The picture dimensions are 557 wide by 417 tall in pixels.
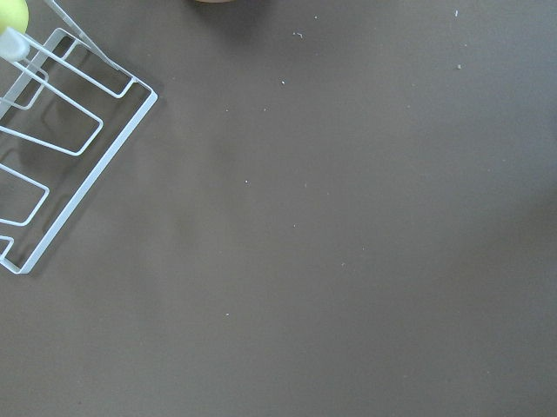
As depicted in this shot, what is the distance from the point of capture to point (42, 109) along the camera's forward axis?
0.422 metres

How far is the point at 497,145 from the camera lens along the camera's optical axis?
0.400 meters

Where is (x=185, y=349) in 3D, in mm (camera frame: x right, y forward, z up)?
(-89, 388, -133)

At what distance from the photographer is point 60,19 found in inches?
16.98

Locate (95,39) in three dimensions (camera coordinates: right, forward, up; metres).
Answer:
(-0.195, 0.429, 0.183)

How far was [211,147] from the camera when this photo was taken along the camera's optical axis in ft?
1.348

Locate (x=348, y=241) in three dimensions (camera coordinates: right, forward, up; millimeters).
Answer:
(68, 394, -30)

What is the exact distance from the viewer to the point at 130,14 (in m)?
0.431

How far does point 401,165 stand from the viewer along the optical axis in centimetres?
40.2

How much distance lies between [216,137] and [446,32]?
26.0 centimetres

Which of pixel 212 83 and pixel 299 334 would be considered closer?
pixel 299 334

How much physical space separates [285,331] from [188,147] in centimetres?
20.7

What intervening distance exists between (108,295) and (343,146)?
275 millimetres

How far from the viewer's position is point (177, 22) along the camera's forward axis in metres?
0.428

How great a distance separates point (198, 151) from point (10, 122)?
20.2 cm

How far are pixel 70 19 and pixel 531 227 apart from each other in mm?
465

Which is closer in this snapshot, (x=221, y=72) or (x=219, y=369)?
(x=219, y=369)

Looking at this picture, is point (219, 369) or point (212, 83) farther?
point (212, 83)

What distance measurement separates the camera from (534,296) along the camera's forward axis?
382 mm

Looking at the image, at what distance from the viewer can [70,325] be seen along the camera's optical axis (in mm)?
395

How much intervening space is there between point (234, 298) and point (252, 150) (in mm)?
148
